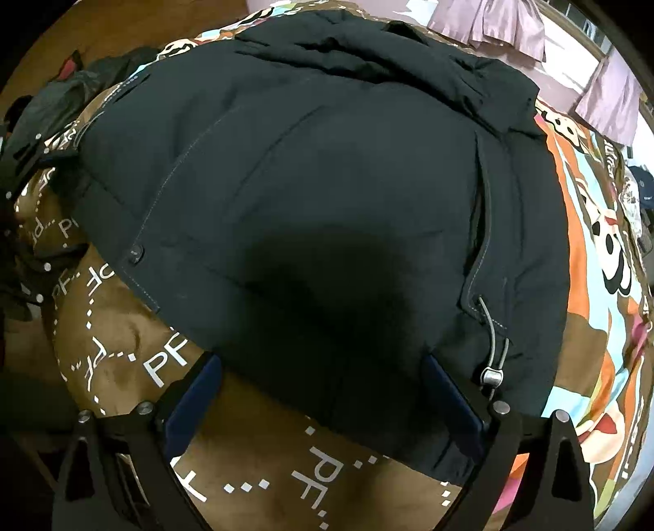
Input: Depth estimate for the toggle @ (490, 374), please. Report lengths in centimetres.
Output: 9.9 cm
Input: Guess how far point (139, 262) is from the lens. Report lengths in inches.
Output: 4.4 in
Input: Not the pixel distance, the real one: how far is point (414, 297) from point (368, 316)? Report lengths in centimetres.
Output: 2.4 cm
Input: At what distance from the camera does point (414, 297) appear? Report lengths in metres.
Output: 0.113 m
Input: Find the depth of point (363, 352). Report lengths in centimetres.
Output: 11.4 cm
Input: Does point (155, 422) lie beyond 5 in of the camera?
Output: no
